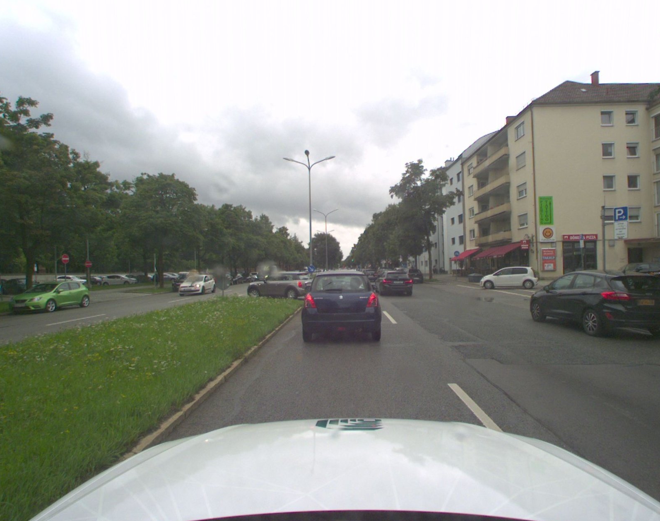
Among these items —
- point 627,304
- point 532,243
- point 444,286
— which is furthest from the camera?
point 532,243

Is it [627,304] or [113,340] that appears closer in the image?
[113,340]

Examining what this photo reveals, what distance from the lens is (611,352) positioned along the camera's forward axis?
689 centimetres

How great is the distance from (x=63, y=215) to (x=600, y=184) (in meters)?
39.3

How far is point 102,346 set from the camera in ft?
20.9

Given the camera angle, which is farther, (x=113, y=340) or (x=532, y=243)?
(x=532, y=243)

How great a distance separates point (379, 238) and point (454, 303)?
171 ft

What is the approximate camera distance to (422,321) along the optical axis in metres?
11.3

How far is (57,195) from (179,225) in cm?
1298

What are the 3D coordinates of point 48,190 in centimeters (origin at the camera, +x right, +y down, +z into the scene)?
(-1590, -391, 2336)

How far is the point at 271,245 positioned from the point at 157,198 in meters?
40.5

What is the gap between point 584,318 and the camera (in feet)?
29.5

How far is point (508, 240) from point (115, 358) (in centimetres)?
3827

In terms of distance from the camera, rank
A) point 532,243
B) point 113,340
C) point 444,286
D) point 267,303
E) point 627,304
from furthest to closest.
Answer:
point 532,243, point 444,286, point 267,303, point 627,304, point 113,340

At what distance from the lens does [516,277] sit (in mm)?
25421

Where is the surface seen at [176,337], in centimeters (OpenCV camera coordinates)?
(-289, 145, 768)

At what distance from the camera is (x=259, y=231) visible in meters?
64.7

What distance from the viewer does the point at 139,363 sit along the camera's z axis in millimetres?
5549

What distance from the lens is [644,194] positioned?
109ft

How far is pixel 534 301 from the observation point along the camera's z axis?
451 inches

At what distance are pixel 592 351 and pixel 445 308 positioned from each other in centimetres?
806

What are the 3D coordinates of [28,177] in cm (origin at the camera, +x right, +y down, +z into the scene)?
(-1618, -440, 2224)

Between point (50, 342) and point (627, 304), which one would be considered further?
point (627, 304)
